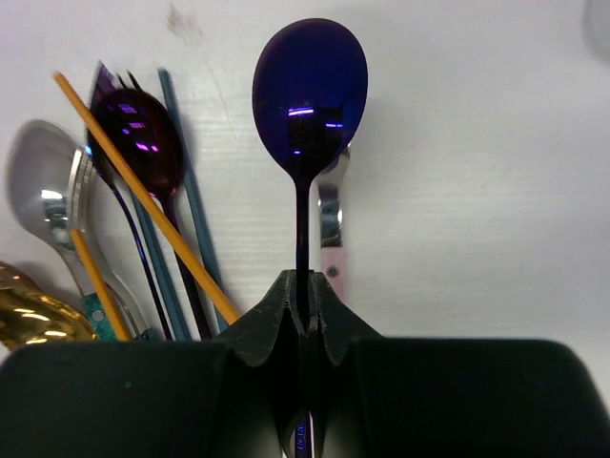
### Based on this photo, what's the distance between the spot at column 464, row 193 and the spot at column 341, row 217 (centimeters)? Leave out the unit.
6.2

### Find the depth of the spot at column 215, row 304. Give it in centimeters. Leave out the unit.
18.4

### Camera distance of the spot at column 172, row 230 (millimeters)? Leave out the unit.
177

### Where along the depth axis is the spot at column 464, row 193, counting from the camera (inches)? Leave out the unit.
7.3

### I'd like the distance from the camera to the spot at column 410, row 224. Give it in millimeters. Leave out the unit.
189

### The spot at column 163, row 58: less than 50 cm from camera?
yes

